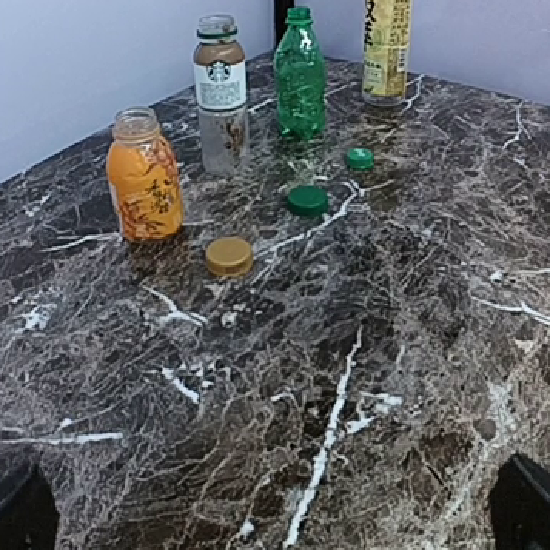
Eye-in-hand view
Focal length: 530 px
Q: In the frame, are the jaws right or left of the tan-gold cap near [230, 253]?
A: Right
Q: is the dark green cap near [308, 199] right of the gripper?
A: Yes
Q: Is 13 in of forward travel too little to carry the fingertips to the point where they line up with the dark green cap near [308, 199]?
A: Yes
